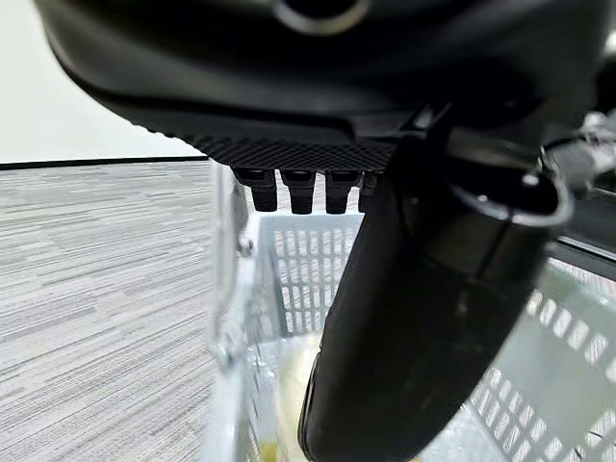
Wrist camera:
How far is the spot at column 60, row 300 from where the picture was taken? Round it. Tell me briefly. Its depth is about 37in.
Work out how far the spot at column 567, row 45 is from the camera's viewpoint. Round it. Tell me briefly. Looks like 2in.
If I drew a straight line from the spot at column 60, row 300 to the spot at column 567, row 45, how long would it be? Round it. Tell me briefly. Close to 50in.
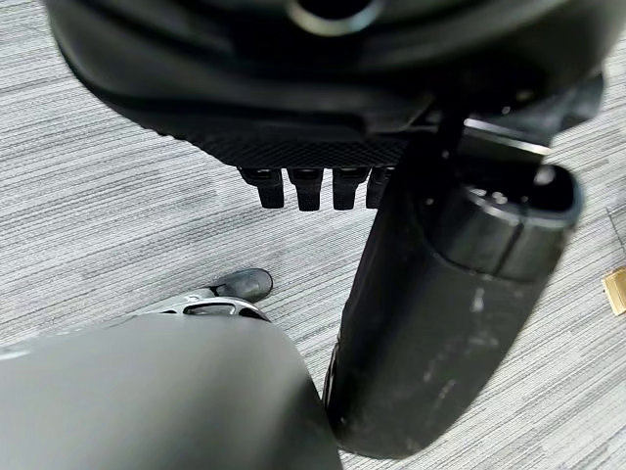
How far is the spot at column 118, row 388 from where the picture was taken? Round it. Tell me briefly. Its depth is about 4in.
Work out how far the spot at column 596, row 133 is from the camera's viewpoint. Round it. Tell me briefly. Looks like 35in.
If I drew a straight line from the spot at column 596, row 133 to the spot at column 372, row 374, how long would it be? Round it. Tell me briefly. Close to 47in.
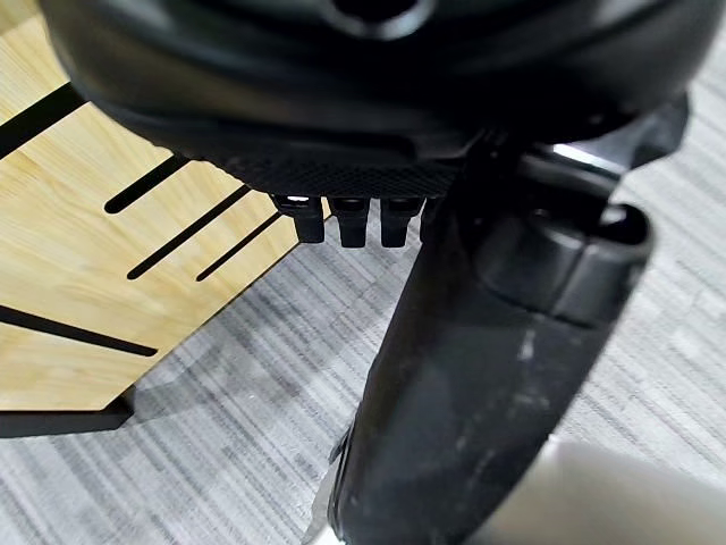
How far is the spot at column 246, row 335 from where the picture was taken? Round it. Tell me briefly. Its depth is about 26in.
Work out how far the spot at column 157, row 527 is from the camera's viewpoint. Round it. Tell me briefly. Looks like 23in.
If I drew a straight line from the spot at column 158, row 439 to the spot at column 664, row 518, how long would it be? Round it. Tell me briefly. Close to 28in.
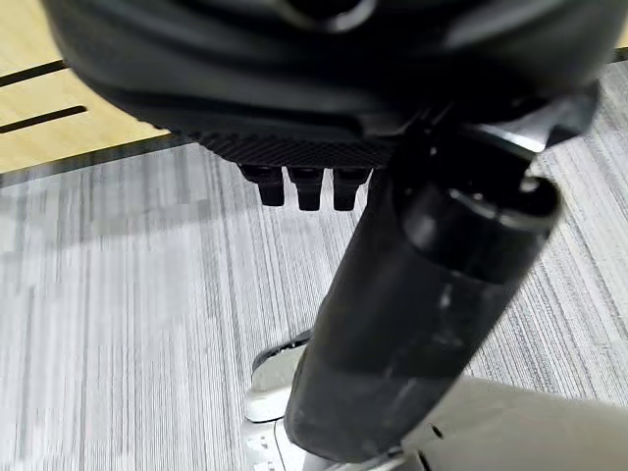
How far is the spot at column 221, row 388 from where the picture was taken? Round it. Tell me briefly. Its depth is about 23in.
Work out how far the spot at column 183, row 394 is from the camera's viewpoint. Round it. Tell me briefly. Looks like 23in.
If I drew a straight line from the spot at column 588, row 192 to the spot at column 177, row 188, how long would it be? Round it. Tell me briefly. Close to 37in.
